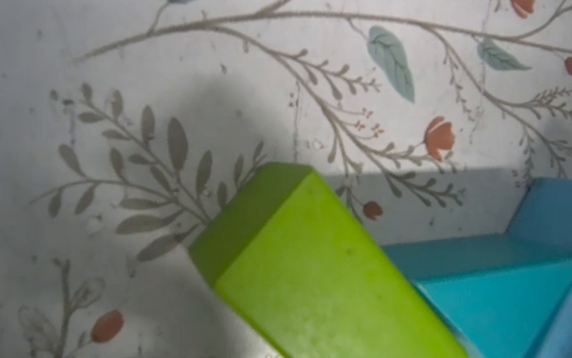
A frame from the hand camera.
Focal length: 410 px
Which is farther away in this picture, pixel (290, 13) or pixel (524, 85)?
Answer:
pixel (524, 85)
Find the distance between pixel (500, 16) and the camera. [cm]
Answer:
13.0 cm
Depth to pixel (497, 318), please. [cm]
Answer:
10.1 cm
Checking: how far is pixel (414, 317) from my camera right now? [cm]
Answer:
9.0 cm
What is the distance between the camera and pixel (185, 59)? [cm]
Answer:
9.6 cm
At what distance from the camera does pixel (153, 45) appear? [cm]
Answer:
9.3 cm
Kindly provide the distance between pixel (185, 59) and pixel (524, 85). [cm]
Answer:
10.9 cm
